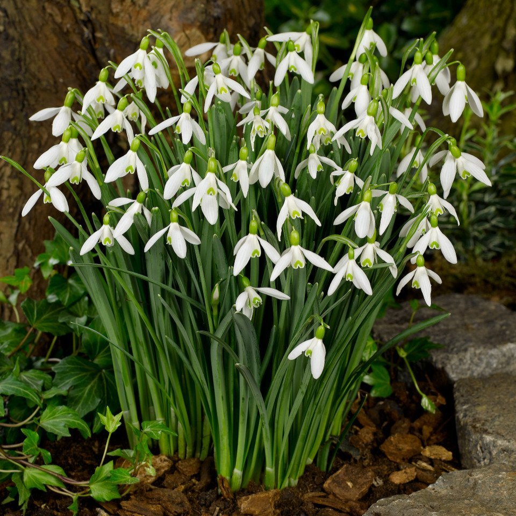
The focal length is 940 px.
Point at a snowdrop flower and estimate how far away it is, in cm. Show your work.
Location: (208, 194)
Edges: (208, 221), (212, 157)
Size in pixels = √((212 − 208)² + (221 − 157)²) = 64 px
True size ≈ 2.8 cm
Distance from the camera = focal length × true size / size in pixels = 940 × 2.8 / 64 = 41.1 cm
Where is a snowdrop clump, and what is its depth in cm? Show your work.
Location: (251, 204)
Edges: (170, 452), (315, 23)
Size in pixels = √((315 − 170)² + (452 − 23)²) = 453 px
True size ≈ 22.1 cm
Distance from the camera = focal length × true size / size in pixels = 940 × 22.1 / 453 = 45.9 cm
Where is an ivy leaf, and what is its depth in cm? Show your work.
Location: (63, 421)
Edges: (41, 415), (89, 429)
Size in pixels = √((89 − 41)² + (429 − 415)²) = 50 px
True size ≈ 2.6 cm
Distance from the camera = focal length × true size / size in pixels = 940 × 2.6 / 50 = 48.9 cm
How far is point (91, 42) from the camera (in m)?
0.637
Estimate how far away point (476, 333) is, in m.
0.631
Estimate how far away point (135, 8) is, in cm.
62.5
